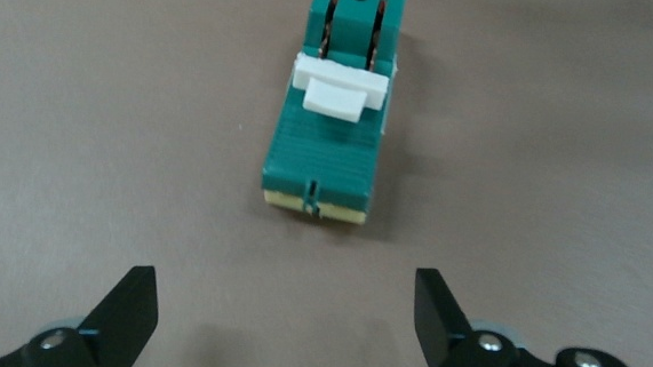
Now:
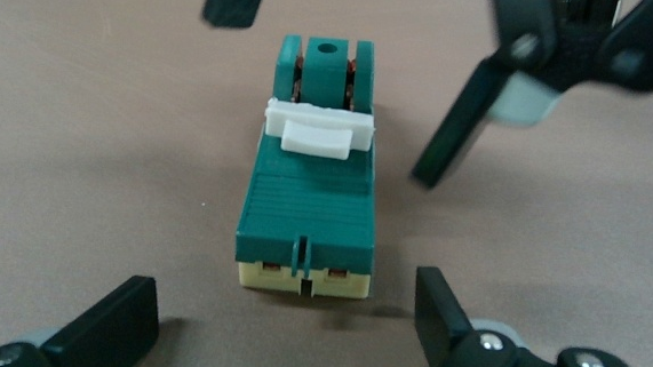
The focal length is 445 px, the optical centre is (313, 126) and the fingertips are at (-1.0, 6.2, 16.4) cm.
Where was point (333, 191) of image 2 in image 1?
[344, 142]
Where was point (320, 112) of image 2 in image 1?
[342, 72]
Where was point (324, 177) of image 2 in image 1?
[338, 128]
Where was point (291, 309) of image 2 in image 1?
[303, 224]
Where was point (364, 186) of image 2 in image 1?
[371, 140]
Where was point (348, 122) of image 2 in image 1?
[364, 86]
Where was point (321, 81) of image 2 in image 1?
[350, 29]
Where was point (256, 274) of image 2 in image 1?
[278, 198]
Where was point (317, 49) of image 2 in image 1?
out of view
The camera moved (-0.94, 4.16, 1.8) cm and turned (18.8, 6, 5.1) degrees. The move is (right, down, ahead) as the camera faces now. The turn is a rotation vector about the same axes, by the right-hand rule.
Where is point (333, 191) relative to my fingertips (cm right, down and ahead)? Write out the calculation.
In image 1: (344, 142)
Lens distortion: small
With the camera's turn undone = (344, 142) rotated by (-18.8, -6, -5.1) degrees = (306, 294)
Shift in y = 294 - 191 = 103 px
Pixels from centre = 294 - 126 = 168 px
Depth = (focal length * move down - pixels from centre * move ahead) / shift = (445 * 4.16 - 168 * 1.8) / 103 = (1851.2 - 302.4) / 103 = 1548.8 / 103 = 15.0 cm
Right of the camera = (x - centre x) * depth / focal length = (333 - 313) * 15.0 / 445 = 0.7 cm
Down from the camera = (y - centre y) * depth / focal length = (191 - 126) * 15.0 / 445 = 2.2 cm
From the fingertips = (right, down, depth) - fingertips = (0.7, 2.2, 15.0) - (-1.0, 6.2, 16.4) = (1.7, -4.0, -1.4) cm
Between the fingers? no
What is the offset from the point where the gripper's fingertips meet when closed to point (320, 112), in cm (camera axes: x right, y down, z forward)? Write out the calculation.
In image 1: (342, 72)
Lens distortion: small
With the camera's turn undone = (342, 72) rotated by (-18.8, -6, -5.1) degrees = (297, 219)
Shift in y = 219 - 112 = 107 px
Pixels from centre = 219 - 126 = 93 px
Depth = (focal length * move down - pixels from centre * move ahead) / shift = (445 * 4.16 - 93 * 1.8) / 107 = (1851.2 - 167.4) / 107 = 1683.8 / 107 = 15.7 cm
Right of the camera = (x - centre x) * depth / focal length = (320 - 313) * 15.7 / 445 = 0.2 cm
Down from the camera = (y - centre y) * depth / focal length = (112 - 126) * 15.7 / 445 = -0.5 cm
From the fingertips = (right, down, depth) - fingertips = (0.2, -0.5, 15.7) - (-1.0, 6.2, 16.4) = (1.2, -6.7, -0.7) cm
Between the fingers? no
